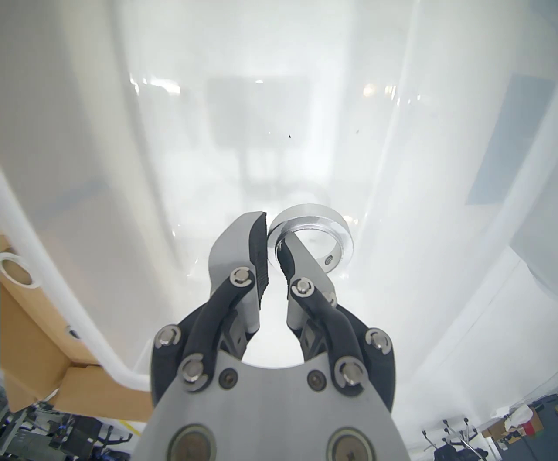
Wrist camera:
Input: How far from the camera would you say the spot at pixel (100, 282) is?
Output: Approximately 135 millimeters
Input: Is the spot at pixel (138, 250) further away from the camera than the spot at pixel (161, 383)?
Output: Yes
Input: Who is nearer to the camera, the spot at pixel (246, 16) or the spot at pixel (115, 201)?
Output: The spot at pixel (246, 16)
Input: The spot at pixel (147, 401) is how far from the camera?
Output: Approximately 282 millimeters
